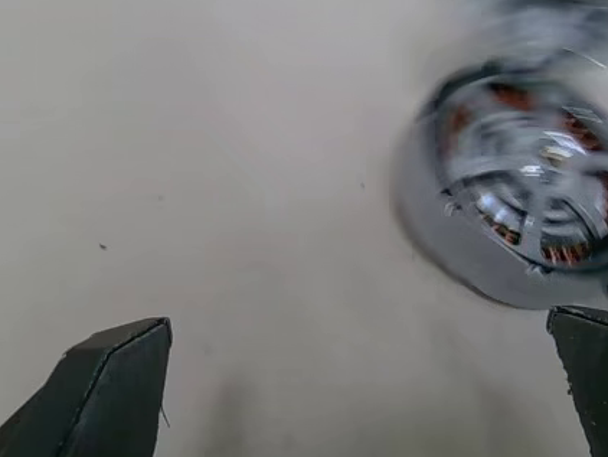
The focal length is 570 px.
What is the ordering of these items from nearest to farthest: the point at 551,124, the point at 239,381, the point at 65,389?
the point at 65,389 < the point at 239,381 < the point at 551,124

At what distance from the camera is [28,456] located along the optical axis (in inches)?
2.37

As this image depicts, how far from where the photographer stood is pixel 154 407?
0.305 feet

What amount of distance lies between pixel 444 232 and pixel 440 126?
0.131 feet

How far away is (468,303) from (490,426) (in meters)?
0.05

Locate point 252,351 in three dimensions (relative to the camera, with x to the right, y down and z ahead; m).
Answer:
(-0.015, 0.036, 0.164)

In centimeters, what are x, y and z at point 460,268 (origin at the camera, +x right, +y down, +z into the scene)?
(5.1, 1.4, 18.7)

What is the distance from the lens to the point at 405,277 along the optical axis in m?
0.19

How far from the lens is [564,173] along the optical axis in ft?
0.65

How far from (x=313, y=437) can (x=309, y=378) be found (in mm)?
17

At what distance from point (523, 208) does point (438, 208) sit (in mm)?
29

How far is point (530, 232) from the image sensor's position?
0.18 m

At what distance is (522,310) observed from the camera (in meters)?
0.19

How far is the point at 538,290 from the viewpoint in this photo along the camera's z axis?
181 millimetres

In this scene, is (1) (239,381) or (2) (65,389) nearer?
(2) (65,389)

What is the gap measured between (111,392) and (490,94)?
17.9 centimetres

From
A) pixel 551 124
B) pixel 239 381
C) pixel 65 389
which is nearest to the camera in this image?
pixel 65 389

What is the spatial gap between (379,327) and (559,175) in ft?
0.28

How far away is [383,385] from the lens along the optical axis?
0.534 ft

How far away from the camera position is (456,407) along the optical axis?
16.0cm

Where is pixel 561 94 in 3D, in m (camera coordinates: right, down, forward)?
(0.095, -0.049, 0.212)

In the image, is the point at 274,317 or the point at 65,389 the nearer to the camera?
the point at 65,389
